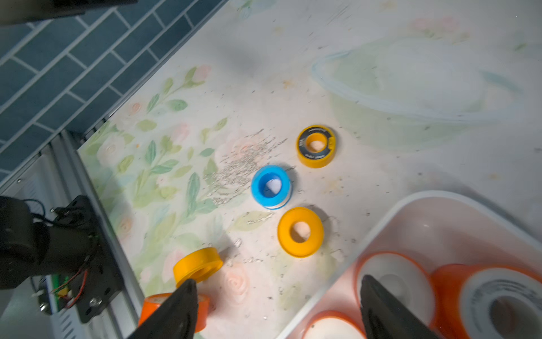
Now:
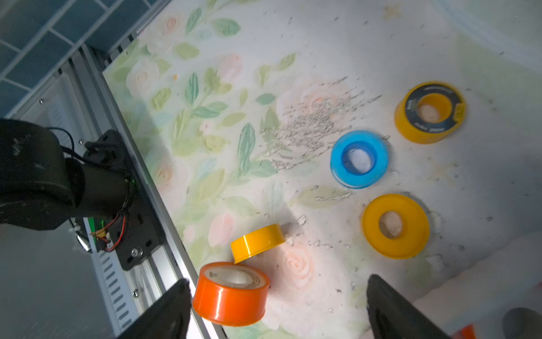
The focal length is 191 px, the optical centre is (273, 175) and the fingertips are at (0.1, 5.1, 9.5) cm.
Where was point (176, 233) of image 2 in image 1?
[134, 277]
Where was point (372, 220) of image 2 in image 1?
[284, 230]
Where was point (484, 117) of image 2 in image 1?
[353, 144]
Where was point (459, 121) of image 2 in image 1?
[333, 149]
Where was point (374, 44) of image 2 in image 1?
[279, 105]
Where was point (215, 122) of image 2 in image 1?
[169, 175]
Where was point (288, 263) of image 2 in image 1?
[229, 282]
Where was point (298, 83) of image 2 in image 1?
[230, 137]
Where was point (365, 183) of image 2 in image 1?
[279, 203]
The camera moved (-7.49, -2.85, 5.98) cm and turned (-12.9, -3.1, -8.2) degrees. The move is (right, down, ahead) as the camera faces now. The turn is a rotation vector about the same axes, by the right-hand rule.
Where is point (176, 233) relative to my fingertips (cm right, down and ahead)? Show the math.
Same point in image 1: (134, 277)
Lens distortion: small
With the camera's turn undone = (134, 277) rotated by (12.9, 3.1, 8.2) degrees = (150, 207)
Shift in x = 150 - 176 = -26 px
Pixels from centre = 150 - 273 = -123 px
Depth = (focal length × move right - pixels from centre × move ahead) / shift = (191 × (-7.49) - (-123) × 5.98) / (-26) = (-1430.59 - (-735.54)) / (-26) = -695.05 / (-26) = 26.7 cm
Right of the camera ≈ -13.6 cm
Down from the camera ≈ 7.5 cm
From the fingertips = (right, down, depth) - fingertips = (-13.6, 7.5, 26.7) - (0.1, 5.1, 9.5) = (-13.7, 2.4, 17.2) cm
Would the fingertips close on that exact spot? no
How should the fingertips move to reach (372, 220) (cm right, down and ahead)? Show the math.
Same point in image 1: (284, 230)
Lens distortion: small
With the camera's turn undone = (284, 230) rotated by (12.9, 3.1, 8.2) degrees = (289, 187)
Shift in x = 289 - 372 = -83 px
Pixels from centre = 289 - 273 = 16 px
Depth = (focal length × move right - pixels from centre × move ahead) / shift = (191 × (-7.49) - 16 × 5.98) / (-83) = (-1430.59 - 95.68) / (-83) = -1526.27 / (-83) = 18.4 cm
Right of the camera ≈ 9.5 cm
Down from the camera ≈ 4.0 cm
From the fingertips = (right, down, depth) - fingertips = (9.5, 4.0, 18.4) - (0.1, 5.1, 9.5) = (9.4, -1.1, 8.9) cm
Would the fingertips close on that exact spot? no
